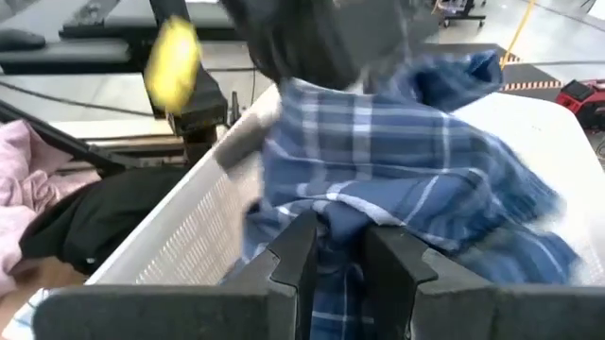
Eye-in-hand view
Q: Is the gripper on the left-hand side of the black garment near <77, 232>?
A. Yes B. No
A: B. No
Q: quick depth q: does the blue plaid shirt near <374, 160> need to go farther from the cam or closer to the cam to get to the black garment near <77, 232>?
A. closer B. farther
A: B. farther
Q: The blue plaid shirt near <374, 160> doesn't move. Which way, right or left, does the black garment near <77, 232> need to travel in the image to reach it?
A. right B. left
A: A. right
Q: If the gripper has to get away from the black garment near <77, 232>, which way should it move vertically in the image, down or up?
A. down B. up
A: B. up
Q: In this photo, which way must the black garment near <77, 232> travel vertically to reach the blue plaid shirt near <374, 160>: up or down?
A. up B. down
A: A. up
